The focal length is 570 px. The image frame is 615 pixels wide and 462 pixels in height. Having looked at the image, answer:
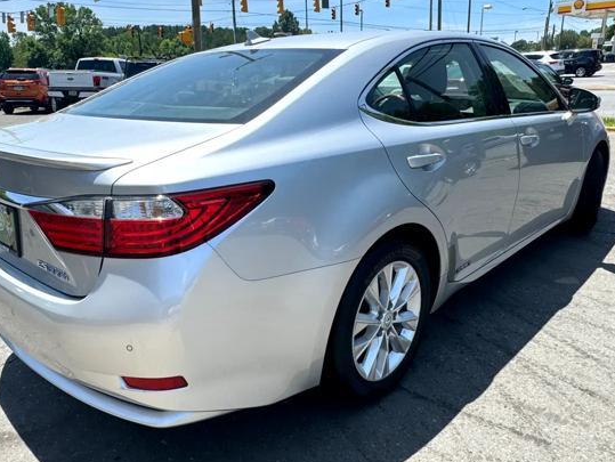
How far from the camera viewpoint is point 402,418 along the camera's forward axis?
8.23ft

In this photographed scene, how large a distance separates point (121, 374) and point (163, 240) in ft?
1.57

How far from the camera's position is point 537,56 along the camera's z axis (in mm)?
36301

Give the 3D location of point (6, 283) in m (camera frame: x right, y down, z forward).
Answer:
(-1.12, 0.20, 2.12)

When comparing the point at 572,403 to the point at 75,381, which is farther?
the point at 572,403

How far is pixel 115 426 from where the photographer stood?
2.50 metres

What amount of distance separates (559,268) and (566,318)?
883 mm

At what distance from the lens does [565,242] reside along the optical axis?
485cm

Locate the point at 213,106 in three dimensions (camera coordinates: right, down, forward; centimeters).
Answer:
(-39, -52, 237)

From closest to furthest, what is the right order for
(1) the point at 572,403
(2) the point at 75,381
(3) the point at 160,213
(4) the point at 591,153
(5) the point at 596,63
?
1. (3) the point at 160,213
2. (2) the point at 75,381
3. (1) the point at 572,403
4. (4) the point at 591,153
5. (5) the point at 596,63

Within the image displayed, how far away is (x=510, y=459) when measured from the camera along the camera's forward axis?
7.38ft

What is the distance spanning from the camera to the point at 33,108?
23224mm

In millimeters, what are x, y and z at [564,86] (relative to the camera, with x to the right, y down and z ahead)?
(2168, -1224, 4833)

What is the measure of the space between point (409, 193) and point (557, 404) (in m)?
1.19

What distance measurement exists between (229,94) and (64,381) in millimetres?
1335

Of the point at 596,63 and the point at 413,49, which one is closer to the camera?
the point at 413,49

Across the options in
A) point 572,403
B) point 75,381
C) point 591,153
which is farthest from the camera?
point 591,153

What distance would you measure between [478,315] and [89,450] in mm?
2299

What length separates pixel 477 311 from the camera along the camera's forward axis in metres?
3.55

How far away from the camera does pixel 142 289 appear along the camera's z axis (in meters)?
1.74

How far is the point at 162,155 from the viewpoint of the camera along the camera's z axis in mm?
1838

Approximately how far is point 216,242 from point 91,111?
4.39ft

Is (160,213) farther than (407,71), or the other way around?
(407,71)
